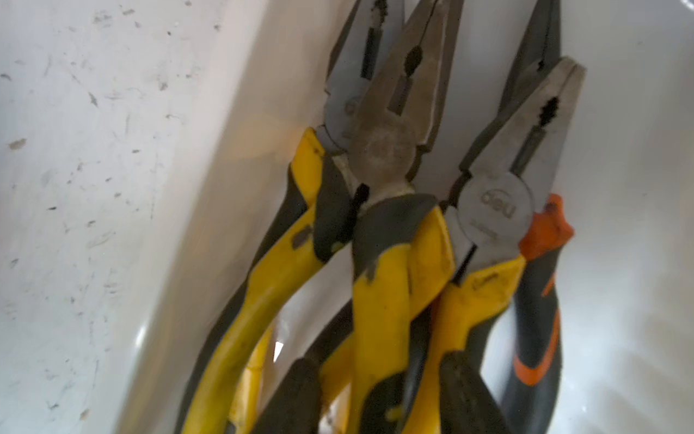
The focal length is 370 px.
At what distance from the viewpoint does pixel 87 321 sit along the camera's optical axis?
0.140m

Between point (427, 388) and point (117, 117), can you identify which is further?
point (117, 117)

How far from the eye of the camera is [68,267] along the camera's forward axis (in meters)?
0.135

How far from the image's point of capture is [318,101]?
4.70 inches

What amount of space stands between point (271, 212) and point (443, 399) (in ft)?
0.245

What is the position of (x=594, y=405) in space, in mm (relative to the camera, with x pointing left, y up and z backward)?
(-95, -66, -142)

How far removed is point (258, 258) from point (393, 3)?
0.276ft

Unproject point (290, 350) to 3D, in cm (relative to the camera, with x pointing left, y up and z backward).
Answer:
(2.0, -4.4, -14.2)

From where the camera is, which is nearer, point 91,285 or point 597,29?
point 597,29

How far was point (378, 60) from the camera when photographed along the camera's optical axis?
0.354 ft

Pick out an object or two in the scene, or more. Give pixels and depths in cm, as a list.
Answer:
- boxed pliers (415, 88): 10.4 cm

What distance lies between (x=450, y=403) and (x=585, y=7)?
12.5 cm

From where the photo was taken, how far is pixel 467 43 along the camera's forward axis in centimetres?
11.7

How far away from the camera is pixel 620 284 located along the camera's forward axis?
0.449 feet

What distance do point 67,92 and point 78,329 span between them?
7.6 cm

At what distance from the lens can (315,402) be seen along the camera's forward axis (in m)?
0.091

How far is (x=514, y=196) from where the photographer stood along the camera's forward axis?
0.102 meters

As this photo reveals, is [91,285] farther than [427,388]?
Yes
